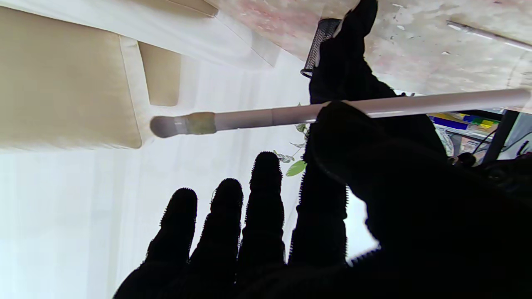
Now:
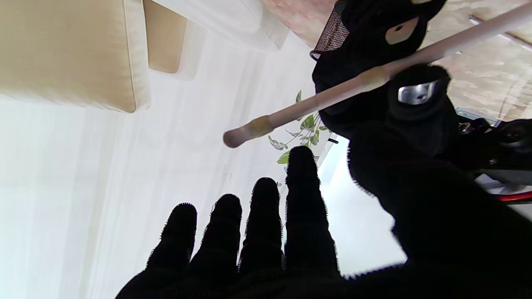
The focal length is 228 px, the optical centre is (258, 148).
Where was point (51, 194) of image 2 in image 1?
[69, 235]
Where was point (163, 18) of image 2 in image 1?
[159, 57]
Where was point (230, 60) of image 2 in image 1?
[226, 85]
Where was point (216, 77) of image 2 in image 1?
[215, 103]
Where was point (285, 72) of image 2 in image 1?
[282, 88]
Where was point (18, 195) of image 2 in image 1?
[38, 240]
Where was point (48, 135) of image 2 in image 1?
[62, 180]
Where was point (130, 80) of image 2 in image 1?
[134, 118]
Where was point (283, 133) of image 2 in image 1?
[288, 146]
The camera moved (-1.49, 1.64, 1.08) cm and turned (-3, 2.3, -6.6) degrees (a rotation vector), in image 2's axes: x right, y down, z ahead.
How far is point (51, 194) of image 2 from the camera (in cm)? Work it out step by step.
Match in image 1: (69, 235)
Lens distortion: small
Without the rotation = (69, 235) rotated by (3, -2.3, 6.6) degrees = (48, 201)
Shift in y = 201 - 194 = 7 px, too small to triangulate
Depth ≈ 40.8 cm
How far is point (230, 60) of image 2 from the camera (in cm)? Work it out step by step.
Match in image 1: (226, 85)
Lens distortion: small
Without the rotation = (226, 85) rotated by (3, -2.3, 6.6) degrees = (224, 68)
Shift in y = 68 - 60 = 8 px, too small to triangulate
Depth ≈ 59.6 cm
